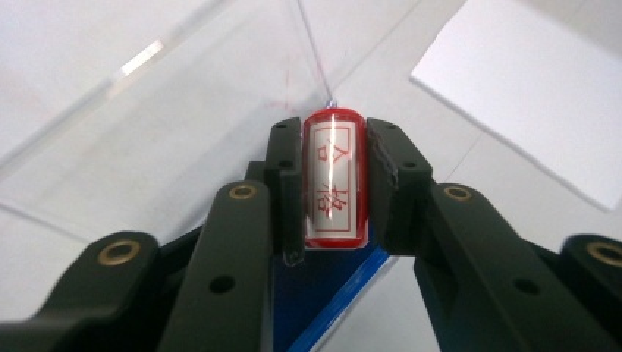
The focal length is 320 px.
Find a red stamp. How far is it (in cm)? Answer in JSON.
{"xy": [333, 179], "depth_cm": 10.4}
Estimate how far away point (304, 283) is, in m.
0.162
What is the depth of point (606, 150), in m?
0.197
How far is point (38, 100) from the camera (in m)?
0.209
